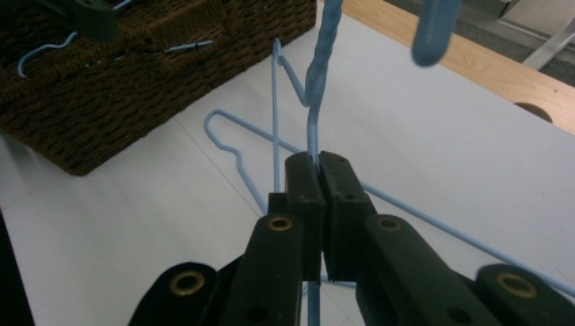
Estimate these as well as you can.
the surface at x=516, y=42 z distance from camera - 1310 millimeters
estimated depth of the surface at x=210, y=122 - 348 millimeters
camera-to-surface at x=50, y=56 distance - 438 millimeters
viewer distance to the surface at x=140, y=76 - 294 millimeters
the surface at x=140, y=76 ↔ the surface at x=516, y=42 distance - 1620 millimeters
